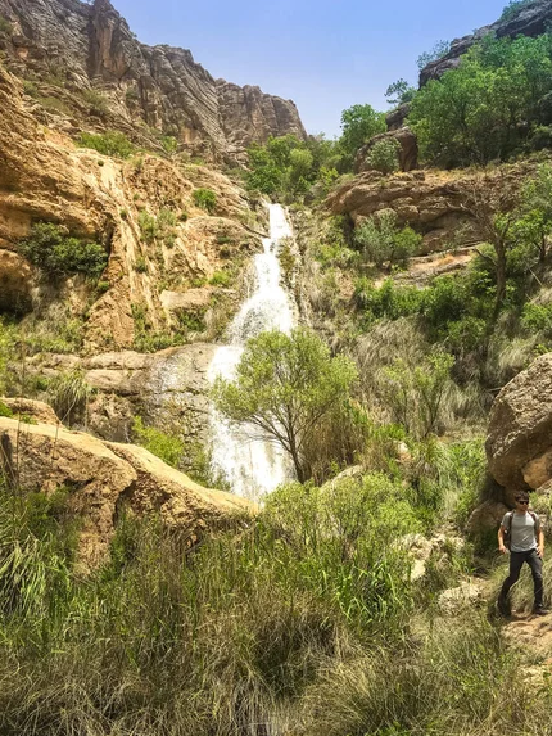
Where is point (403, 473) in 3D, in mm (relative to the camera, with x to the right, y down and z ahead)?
(3180, 2616, 11469)

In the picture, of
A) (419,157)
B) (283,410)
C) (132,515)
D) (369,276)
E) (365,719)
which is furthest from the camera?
(419,157)

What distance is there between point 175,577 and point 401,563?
2816 mm

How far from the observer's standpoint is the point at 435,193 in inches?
1033

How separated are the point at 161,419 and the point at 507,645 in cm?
1264

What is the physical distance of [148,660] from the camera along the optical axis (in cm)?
388

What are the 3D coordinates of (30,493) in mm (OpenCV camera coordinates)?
(-2675, 1368, 5064)

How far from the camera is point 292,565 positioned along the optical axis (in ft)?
15.8

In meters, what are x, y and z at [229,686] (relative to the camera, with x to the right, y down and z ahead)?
(-0.39, 2.68, 3.91)

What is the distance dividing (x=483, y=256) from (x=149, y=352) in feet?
43.9

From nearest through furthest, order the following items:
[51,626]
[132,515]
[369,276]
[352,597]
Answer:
[51,626]
[352,597]
[132,515]
[369,276]

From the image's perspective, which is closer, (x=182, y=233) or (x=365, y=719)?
(x=365, y=719)

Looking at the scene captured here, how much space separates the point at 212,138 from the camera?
57821 mm

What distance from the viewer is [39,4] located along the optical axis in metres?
52.5

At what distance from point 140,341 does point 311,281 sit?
10.3 metres

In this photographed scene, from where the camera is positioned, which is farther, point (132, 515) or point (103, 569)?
point (132, 515)

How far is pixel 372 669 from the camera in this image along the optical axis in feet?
12.4

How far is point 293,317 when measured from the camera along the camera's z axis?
23.2 m

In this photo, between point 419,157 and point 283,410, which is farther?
point 419,157

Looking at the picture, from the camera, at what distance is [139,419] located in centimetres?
1443

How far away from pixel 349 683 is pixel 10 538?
3334 mm

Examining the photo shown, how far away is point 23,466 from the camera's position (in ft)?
17.9

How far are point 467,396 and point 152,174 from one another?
71.5ft
